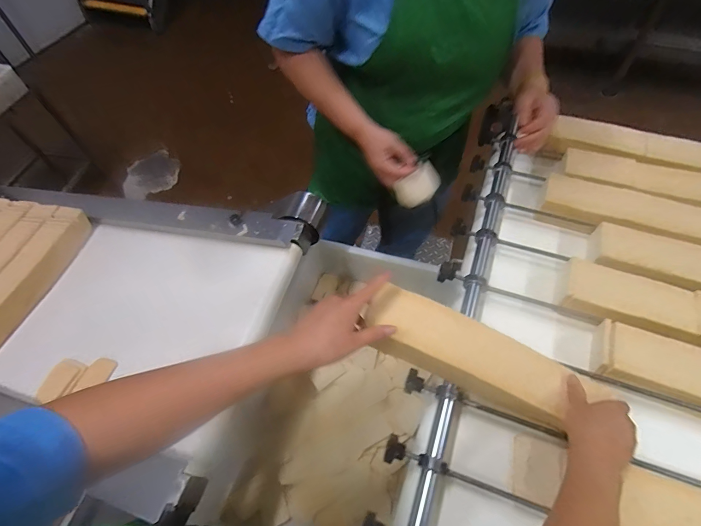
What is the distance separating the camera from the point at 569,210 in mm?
662

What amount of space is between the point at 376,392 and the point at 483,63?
0.707 meters

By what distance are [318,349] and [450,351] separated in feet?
0.591

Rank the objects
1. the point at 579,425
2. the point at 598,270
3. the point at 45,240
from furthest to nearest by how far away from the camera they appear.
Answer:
the point at 45,240, the point at 598,270, the point at 579,425

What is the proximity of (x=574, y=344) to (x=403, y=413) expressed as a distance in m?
0.390

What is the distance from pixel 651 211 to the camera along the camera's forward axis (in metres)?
0.641

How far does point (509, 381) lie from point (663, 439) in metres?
0.226

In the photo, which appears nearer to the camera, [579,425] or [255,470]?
[579,425]

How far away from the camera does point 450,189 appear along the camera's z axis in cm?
102.0

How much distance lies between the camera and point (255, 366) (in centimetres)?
36.0

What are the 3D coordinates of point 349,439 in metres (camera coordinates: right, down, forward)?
(-0.003, 0.385, 0.774)

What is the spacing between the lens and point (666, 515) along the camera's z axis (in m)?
0.402

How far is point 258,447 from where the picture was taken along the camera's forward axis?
754 mm

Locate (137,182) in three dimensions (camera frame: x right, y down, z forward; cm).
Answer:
(-135.3, -51.1, 228.9)

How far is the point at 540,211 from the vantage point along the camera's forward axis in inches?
26.43

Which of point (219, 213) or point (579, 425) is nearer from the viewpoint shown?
point (579, 425)

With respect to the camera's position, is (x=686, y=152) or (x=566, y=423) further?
(x=686, y=152)

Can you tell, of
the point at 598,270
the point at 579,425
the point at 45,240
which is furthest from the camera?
the point at 45,240

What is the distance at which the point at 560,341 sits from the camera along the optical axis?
1.845 feet

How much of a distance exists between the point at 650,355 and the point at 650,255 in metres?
0.175

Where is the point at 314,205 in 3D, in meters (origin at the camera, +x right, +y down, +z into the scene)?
(-0.081, -0.127, 0.806)

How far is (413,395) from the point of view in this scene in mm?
807

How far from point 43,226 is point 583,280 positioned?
1097 mm
